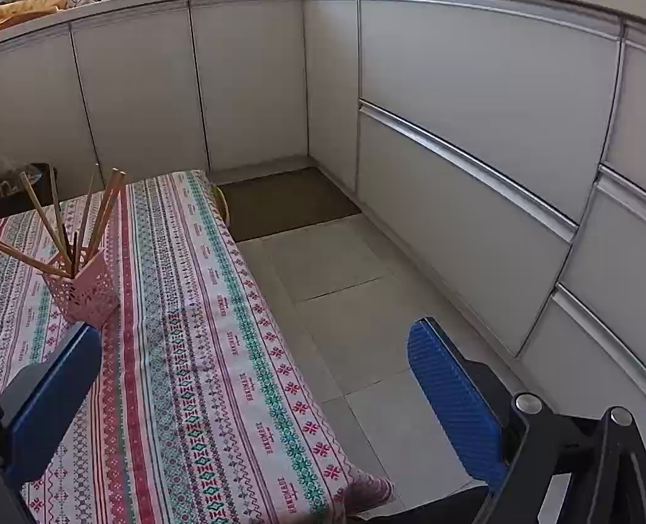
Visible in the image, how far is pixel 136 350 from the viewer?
444mm

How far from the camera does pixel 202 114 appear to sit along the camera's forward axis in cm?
120.6

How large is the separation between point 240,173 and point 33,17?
962mm

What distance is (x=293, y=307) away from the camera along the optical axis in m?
0.951

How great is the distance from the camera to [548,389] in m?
0.630

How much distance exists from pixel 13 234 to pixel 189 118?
2.497 feet

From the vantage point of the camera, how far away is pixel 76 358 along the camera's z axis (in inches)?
3.44

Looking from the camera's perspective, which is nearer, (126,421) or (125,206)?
(126,421)

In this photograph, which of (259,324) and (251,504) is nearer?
(251,504)

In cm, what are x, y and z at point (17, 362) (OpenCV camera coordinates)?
(-41.1, 15.7, 39.3)

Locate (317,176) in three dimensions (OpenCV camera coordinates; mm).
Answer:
(-19, -338, 1496)

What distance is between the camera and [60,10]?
2.530ft

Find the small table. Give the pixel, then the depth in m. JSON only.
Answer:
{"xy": [200, 368], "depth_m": 0.432}

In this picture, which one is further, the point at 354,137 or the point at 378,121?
the point at 354,137

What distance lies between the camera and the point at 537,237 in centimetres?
60.0

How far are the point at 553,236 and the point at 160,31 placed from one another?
1.202m

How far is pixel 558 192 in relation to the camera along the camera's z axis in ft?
1.752

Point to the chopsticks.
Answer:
(58, 226)

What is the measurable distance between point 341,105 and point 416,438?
946 millimetres
